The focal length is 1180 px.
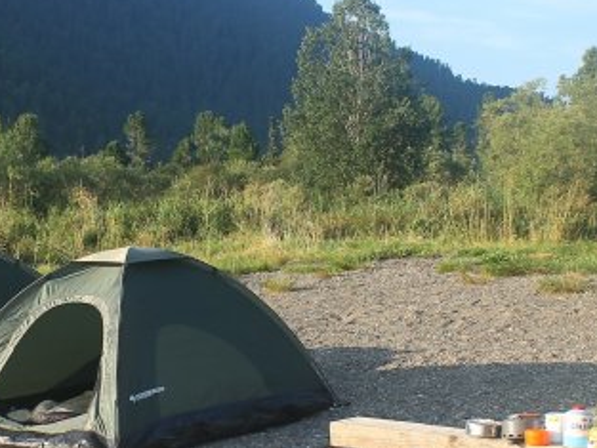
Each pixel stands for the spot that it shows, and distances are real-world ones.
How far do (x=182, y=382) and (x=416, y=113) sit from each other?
33.8m

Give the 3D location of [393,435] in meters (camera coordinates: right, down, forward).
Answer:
(0.46, 1.02, 5.70)

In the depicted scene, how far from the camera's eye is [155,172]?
183 feet

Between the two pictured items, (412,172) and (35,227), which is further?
(412,172)

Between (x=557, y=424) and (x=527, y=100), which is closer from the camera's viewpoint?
(x=557, y=424)

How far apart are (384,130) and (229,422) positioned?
104 feet

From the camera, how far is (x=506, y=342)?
10.2 meters

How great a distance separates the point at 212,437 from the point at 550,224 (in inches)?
377

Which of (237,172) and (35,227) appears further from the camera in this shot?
(237,172)

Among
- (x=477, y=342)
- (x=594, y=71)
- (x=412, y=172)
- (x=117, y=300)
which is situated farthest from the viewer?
(x=594, y=71)

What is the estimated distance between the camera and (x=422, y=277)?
43.7 feet

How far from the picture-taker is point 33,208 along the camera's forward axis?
2222 centimetres

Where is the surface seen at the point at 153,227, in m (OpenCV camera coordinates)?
(-2.19, 0.06, 17.65)

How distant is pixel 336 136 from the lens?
39131mm

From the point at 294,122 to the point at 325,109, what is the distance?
85.6 inches

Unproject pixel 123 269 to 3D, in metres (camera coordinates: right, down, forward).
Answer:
(-1.10, 0.29, 7.29)

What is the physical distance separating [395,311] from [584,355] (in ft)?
7.67

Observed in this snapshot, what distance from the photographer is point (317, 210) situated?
718 inches

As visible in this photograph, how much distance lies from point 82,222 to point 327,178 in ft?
70.8

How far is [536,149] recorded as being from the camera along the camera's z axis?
73.7 feet

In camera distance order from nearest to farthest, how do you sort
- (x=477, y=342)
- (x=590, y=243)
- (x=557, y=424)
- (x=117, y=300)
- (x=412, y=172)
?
(x=557, y=424) < (x=117, y=300) < (x=477, y=342) < (x=590, y=243) < (x=412, y=172)

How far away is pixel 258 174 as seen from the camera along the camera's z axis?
4615cm

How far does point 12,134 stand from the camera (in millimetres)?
55828
